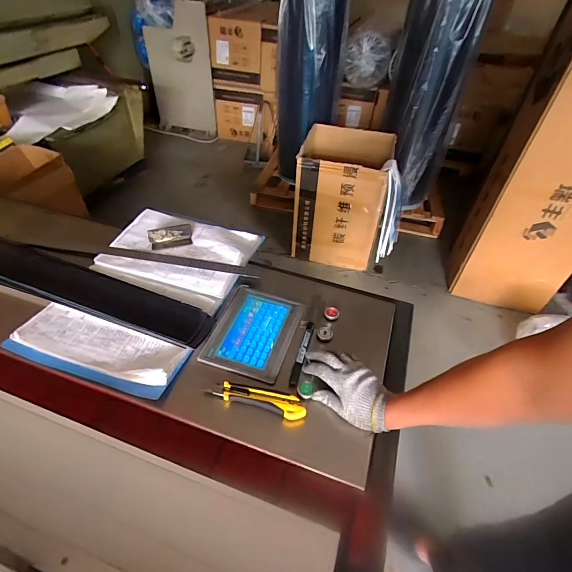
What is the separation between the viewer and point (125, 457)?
19.32 inches

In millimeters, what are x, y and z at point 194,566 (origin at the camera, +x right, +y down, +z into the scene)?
(-109, 337, 423)

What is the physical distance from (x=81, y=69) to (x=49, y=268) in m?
1.934

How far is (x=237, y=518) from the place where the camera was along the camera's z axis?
1.495 feet

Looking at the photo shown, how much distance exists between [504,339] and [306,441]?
157.7 centimetres

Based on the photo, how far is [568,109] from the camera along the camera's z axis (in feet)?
4.366

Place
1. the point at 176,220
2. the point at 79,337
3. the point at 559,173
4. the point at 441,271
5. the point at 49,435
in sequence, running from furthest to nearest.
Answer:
1. the point at 441,271
2. the point at 559,173
3. the point at 176,220
4. the point at 79,337
5. the point at 49,435

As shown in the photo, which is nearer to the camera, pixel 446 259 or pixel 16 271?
pixel 16 271

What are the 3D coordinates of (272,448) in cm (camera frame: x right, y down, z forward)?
(-2.0, 24.1, 52.3)

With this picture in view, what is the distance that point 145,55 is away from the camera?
2315 millimetres

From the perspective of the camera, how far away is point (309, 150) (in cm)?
186.2

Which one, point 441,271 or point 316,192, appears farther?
point 441,271

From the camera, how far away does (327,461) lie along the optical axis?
0.509 meters

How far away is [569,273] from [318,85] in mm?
1742

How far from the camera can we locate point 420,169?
2.117 metres

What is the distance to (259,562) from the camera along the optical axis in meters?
0.425

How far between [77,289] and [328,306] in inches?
19.98

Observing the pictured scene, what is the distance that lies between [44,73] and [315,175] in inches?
66.07

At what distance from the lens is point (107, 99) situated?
2.050 meters

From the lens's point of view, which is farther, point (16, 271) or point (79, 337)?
point (16, 271)

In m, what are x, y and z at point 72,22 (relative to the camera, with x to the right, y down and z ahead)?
(-1.258, -1.553, 2.074)

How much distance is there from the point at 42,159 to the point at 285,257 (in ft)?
4.048

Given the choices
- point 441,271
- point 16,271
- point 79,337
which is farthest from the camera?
point 441,271
